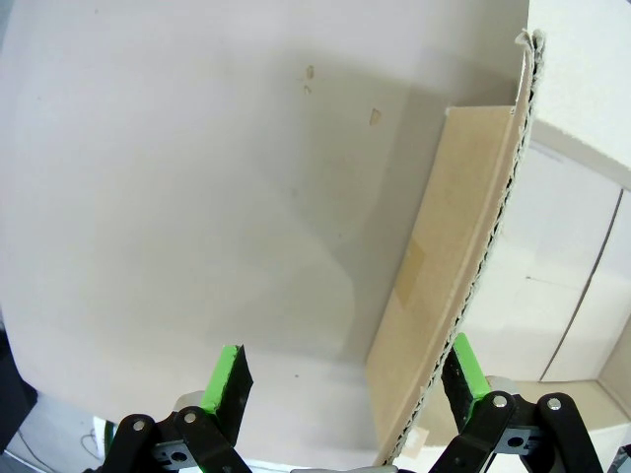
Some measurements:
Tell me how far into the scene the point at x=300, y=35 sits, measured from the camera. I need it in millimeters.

236 millimeters

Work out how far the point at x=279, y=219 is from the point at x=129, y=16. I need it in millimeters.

215 millimeters

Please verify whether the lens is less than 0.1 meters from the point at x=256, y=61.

no

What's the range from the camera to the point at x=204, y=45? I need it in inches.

9.3 inches

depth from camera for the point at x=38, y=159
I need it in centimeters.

25.8 centimeters

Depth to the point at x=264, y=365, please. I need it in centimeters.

33.4 centimeters

